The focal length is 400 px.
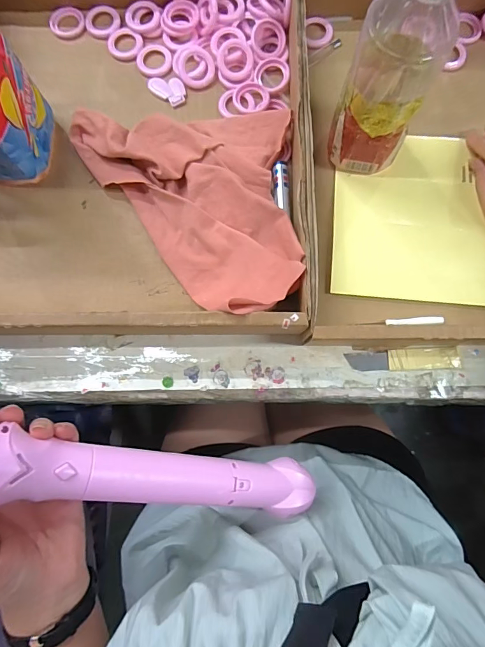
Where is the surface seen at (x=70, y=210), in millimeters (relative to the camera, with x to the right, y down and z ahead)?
(-172, -113, 400)

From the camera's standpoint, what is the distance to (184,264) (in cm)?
38.0

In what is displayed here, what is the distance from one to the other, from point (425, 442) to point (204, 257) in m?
0.917

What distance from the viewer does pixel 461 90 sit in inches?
16.51

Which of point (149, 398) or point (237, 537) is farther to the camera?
point (149, 398)

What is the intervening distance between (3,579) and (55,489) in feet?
0.186

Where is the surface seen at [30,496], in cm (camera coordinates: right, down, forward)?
(-13.1, 10.7, 24.8)

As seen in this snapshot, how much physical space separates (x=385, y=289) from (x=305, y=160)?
0.139m

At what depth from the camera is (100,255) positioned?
392mm

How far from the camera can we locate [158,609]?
25.6 cm

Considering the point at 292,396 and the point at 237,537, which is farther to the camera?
the point at 292,396

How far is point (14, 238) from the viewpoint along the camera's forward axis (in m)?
0.394

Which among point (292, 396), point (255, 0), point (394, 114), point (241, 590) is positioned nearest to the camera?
point (241, 590)

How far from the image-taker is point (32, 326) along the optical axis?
325 mm

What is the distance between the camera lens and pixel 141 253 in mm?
389

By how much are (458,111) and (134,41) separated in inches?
13.83

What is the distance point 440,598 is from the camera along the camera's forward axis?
229 millimetres

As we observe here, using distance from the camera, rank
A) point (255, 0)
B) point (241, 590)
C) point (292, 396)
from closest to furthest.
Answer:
point (241, 590) → point (292, 396) → point (255, 0)

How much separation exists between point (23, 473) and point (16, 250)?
0.239 meters

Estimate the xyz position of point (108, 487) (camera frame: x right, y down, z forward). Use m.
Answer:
(-0.092, 0.113, 0.275)

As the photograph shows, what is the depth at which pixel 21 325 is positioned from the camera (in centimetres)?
32.5

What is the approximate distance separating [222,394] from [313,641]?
0.197 meters

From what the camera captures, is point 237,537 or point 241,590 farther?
point 237,537
